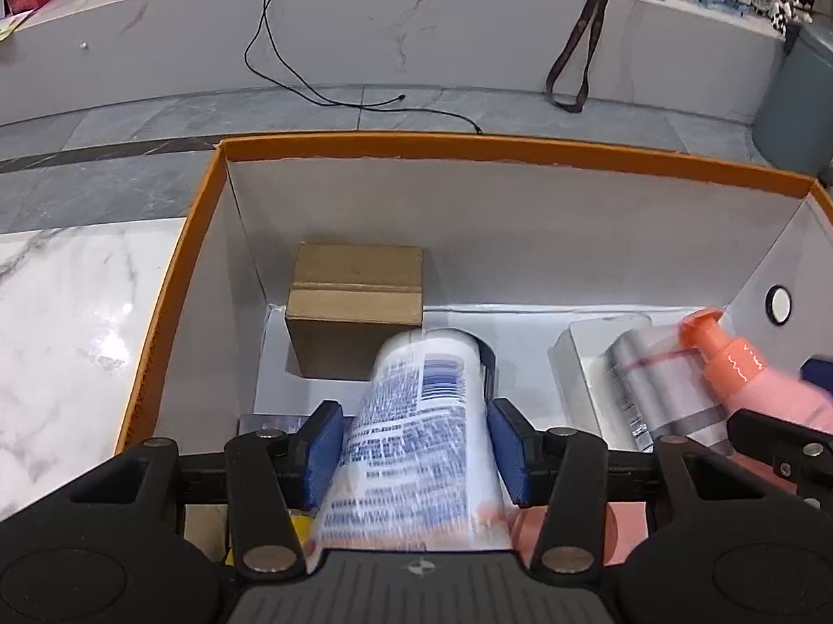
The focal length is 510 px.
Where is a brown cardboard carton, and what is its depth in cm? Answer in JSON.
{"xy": [352, 295], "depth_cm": 21.1}
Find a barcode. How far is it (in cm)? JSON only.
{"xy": [442, 375], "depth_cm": 14.9}
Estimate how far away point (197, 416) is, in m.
0.165
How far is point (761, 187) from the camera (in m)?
0.203
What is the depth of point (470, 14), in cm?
100.7
